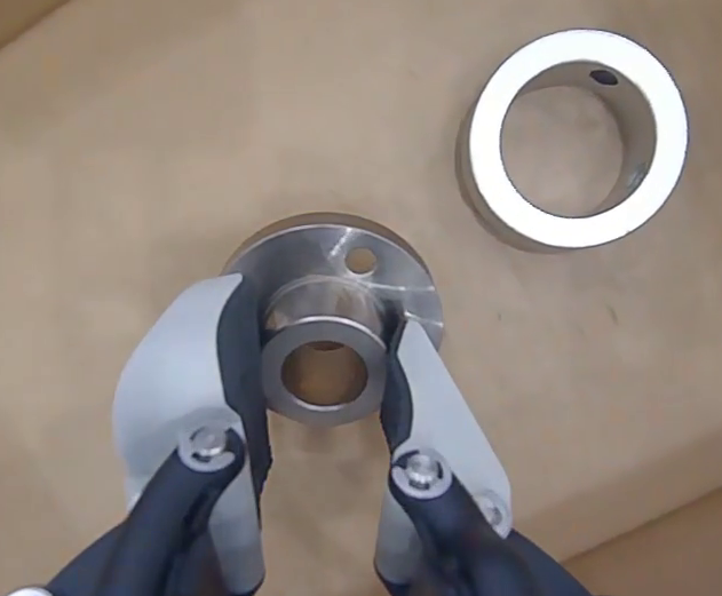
Input: Is the spot at column 22, row 134 set back farther from the camera than the flanged bushing seen at column 302, row 244?
Output: yes
Input: How far does the spot at column 715, row 44 lie from the point of view of this shot? Roughly is fine.
Output: It's about 14 cm away.
Input: distance from camera to the spot at column 0, row 475? Roughly is fine.
Output: 15 cm from the camera.
Input: Please report the distance between the lens and the spot at column 447, row 98. Roughly is fine.
Output: The camera is 15 cm from the spot at column 447, row 98.
Input: Could you estimate how far the spot at column 342, row 2 is from the camera? Roughly is fine.
Output: Approximately 14 cm.
